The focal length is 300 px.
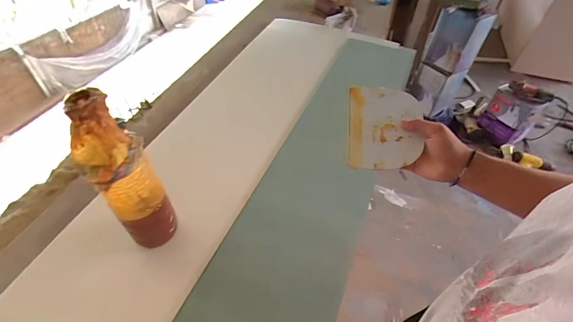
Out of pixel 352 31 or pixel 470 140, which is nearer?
pixel 352 31

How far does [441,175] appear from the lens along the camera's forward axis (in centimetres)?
47.4

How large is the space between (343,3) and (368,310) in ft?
4.67

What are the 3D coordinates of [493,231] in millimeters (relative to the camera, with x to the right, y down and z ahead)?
(1045, 357, 1513)

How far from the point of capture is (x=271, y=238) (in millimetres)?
584

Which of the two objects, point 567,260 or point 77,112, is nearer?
point 567,260

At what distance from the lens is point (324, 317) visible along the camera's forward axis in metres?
0.51

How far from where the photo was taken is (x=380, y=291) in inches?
53.82

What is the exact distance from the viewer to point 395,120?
0.50m

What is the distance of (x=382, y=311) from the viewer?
4.350 feet

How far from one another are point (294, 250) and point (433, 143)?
30.7 cm

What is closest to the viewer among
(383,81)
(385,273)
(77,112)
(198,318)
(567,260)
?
(567,260)

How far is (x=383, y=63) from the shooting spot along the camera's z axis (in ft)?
3.93

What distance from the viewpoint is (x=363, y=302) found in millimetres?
1347

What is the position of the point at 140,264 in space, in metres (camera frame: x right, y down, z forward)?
(-0.283, 0.201, 0.582)

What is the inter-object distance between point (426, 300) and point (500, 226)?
1.901 feet

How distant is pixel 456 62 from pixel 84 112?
87.85 inches

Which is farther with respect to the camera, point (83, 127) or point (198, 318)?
point (198, 318)

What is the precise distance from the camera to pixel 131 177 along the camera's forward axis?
42.1 cm

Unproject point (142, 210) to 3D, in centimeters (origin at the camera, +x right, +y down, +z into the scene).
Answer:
(-22.9, 7.8, 47.5)

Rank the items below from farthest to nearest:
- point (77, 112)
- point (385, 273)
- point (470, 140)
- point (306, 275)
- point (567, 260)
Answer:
point (470, 140) → point (385, 273) → point (306, 275) → point (77, 112) → point (567, 260)

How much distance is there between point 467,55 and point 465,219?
1.14 meters

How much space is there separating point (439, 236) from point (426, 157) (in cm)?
127.4
